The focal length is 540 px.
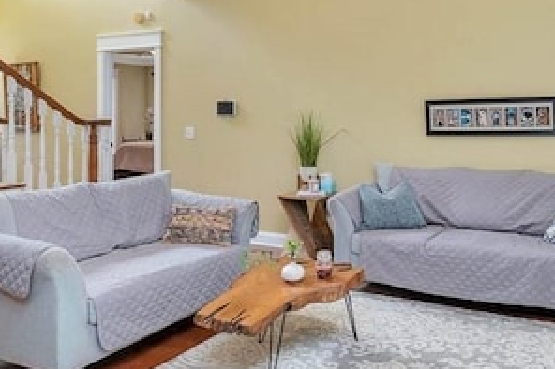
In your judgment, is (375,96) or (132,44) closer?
(375,96)

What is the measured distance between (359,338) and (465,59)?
2453mm

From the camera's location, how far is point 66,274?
9.04 ft

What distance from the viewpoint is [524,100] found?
13.1 ft

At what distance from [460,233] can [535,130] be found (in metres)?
1.02

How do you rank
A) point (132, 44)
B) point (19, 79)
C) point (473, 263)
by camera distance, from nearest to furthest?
point (473, 263), point (19, 79), point (132, 44)

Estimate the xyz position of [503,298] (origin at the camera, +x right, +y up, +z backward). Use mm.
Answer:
(1461, -737, -3366)

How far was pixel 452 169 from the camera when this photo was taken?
4241 millimetres

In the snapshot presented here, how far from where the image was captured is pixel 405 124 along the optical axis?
4638mm

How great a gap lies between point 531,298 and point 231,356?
6.06 ft

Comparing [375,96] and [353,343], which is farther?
[375,96]

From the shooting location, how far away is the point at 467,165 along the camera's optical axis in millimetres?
4327

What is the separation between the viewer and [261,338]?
3.23 metres

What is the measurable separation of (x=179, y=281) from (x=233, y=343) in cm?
47

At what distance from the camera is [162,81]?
621 cm

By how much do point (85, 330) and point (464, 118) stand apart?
309 centimetres

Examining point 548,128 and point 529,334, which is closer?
point 529,334

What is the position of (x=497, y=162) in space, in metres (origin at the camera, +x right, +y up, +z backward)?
(1.80, 0.18, -4.19)

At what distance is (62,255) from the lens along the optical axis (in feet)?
9.05

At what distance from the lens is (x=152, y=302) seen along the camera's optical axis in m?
3.17

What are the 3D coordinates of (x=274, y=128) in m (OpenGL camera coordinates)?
(0.00, 0.57, -5.44)

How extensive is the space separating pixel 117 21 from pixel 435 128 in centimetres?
397

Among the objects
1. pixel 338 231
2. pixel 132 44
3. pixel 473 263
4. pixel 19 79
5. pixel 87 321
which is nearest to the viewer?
pixel 87 321
